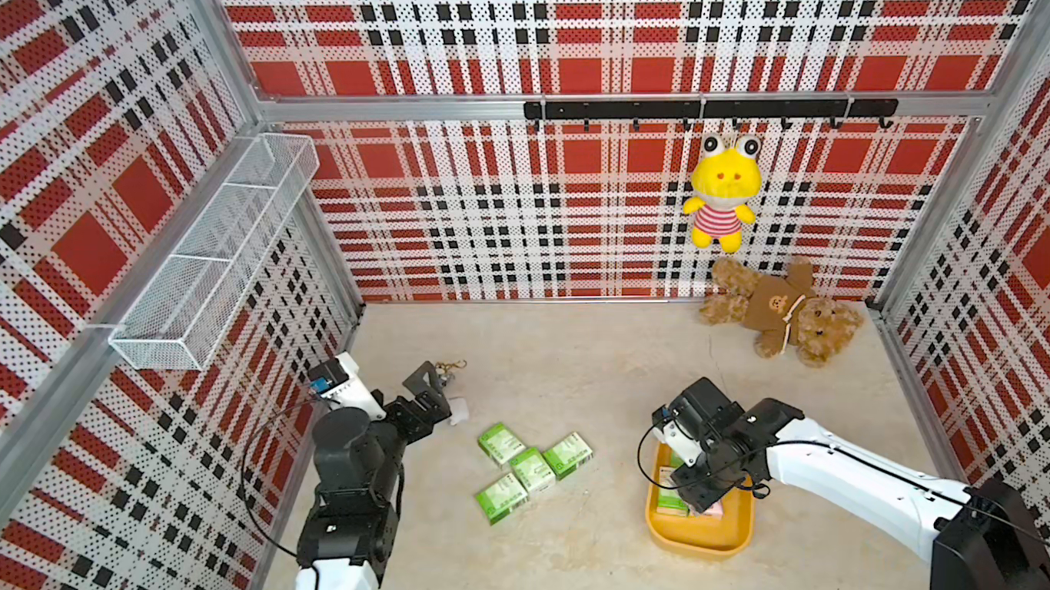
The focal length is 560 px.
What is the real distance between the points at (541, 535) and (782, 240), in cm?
76.2
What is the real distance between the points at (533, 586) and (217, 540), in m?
0.472
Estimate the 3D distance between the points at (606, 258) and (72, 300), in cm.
85.9
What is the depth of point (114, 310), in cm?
63.7
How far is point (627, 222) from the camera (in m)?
1.138
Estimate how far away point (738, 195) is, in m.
0.948
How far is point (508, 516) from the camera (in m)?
0.924
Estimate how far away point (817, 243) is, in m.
1.174
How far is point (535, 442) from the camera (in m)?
1.007
